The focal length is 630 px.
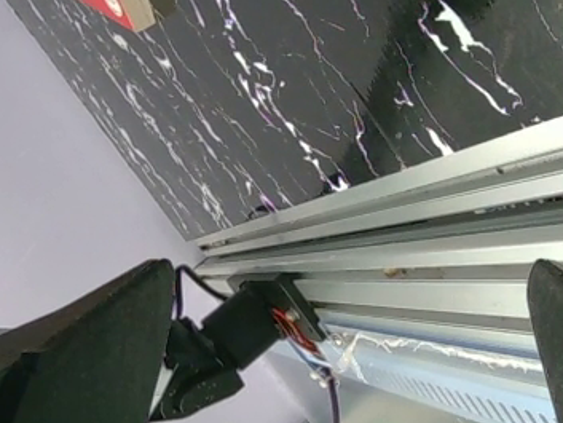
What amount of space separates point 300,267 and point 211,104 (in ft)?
0.479

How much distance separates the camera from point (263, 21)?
29.5 centimetres

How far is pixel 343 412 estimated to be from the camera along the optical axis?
27.40 inches

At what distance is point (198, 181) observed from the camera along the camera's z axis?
22.86 inches

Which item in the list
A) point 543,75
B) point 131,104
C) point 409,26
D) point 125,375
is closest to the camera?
point 125,375

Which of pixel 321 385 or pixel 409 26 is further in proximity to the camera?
pixel 321 385

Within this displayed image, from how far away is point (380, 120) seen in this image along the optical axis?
0.871 feet

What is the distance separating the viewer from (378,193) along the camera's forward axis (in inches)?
12.18

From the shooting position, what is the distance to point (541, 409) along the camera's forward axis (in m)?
0.301

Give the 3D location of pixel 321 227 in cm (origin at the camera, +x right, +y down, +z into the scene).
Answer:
(2.7, 1.0, 41.0)

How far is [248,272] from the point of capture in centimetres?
64.0

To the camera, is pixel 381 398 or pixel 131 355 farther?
pixel 381 398

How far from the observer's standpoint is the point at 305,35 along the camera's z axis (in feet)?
0.894

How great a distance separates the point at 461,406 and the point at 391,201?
6.40 inches

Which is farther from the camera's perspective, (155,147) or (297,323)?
(155,147)

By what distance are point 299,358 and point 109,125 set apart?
13.78 inches

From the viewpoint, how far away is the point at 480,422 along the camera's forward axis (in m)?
0.380

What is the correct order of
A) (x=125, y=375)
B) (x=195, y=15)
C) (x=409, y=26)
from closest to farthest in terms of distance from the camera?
(x=125, y=375) < (x=409, y=26) < (x=195, y=15)

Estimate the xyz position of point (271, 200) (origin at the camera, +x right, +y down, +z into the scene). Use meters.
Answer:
(-0.006, -0.008, 0.448)

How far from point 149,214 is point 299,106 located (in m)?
0.619

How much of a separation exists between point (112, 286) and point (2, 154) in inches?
31.65

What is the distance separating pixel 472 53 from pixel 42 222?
771 mm

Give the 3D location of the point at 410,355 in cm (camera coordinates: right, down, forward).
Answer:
(8.5, 9.4, 40.4)
